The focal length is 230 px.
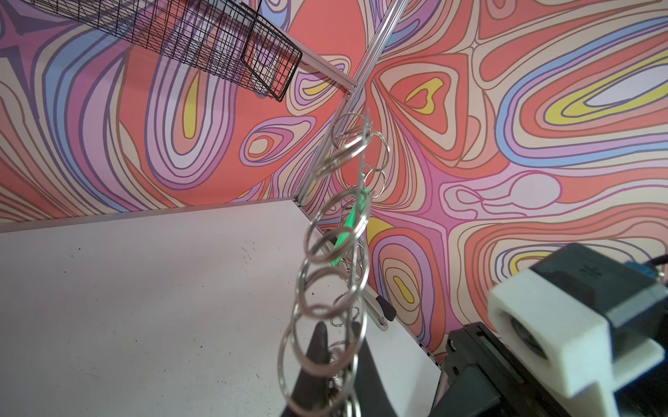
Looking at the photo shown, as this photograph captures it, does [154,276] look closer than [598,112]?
Yes

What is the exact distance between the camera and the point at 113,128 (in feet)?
1.436

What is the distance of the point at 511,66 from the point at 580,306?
678 mm

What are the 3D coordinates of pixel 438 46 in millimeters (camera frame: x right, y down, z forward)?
(288, -418, 656)

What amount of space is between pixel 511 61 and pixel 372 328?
0.718 meters

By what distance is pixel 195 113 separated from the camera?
1.723 feet

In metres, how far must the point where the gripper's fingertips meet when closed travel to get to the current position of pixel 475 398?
0.097

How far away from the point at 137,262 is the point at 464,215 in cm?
76.9

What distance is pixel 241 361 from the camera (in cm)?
41.8

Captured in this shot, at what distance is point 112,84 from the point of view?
40.3 cm

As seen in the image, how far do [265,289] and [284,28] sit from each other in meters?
0.574

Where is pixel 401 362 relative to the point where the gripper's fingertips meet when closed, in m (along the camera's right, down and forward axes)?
(0.168, 0.325, 0.502)

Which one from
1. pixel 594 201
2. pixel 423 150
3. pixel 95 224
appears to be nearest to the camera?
pixel 95 224

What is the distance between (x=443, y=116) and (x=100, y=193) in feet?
2.745

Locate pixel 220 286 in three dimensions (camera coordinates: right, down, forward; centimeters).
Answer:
(-25.0, 16.4, 50.3)

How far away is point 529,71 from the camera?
1.785 feet

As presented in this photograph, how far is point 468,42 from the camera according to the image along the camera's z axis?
0.613 meters

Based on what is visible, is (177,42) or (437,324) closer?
(177,42)

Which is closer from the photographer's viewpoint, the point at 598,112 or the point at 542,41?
the point at 598,112

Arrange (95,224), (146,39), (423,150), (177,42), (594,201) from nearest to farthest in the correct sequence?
(146,39) → (177,42) → (95,224) → (594,201) → (423,150)

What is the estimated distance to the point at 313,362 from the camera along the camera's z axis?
7.1 cm

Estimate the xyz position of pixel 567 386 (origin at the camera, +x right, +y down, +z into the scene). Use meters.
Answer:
(0.084, 0.062, 0.084)

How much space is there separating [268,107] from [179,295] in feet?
1.553

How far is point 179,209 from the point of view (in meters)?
0.618

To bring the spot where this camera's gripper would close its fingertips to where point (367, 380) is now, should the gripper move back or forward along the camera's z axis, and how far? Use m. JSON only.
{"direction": "back", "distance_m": 0.030}

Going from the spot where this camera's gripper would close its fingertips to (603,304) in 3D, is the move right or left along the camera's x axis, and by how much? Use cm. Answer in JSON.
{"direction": "right", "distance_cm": 9.5}

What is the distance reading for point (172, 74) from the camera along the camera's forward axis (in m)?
0.455
